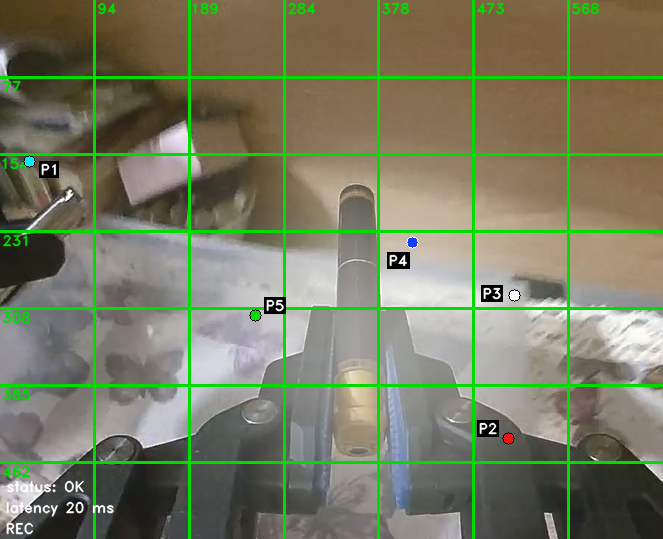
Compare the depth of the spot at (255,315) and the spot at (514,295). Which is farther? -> spot at (255,315)
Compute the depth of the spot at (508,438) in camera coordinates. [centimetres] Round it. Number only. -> 7
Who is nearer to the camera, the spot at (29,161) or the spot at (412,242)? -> spot at (29,161)
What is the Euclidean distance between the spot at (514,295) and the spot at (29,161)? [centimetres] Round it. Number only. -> 32
